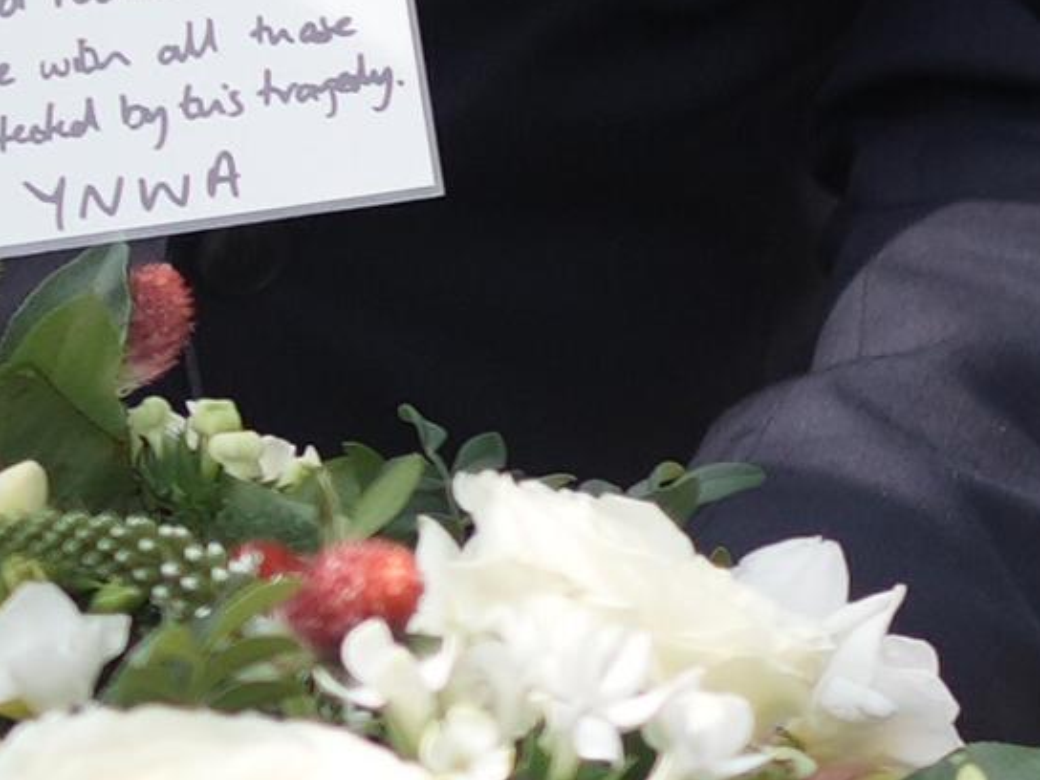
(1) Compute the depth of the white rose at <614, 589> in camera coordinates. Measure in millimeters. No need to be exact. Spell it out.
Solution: Five hundred fifty-five millimetres
